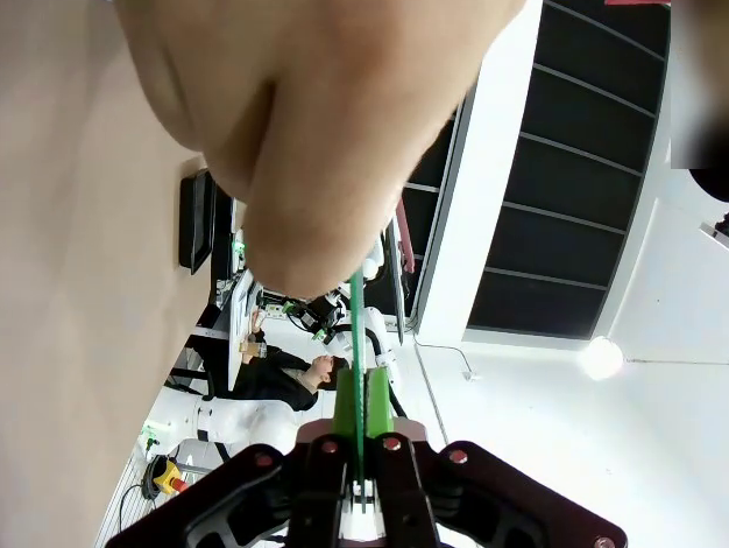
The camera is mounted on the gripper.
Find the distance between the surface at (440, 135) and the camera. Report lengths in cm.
It's 461.6 cm away.
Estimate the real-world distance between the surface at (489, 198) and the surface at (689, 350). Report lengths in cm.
Estimated: 311.3 cm.
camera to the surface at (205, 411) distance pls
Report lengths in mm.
It's 920 mm away.
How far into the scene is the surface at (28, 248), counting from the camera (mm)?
I'd estimate 272 mm.
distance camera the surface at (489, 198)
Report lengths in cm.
The depth is 483.7 cm.
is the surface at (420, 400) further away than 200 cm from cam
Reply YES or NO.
YES
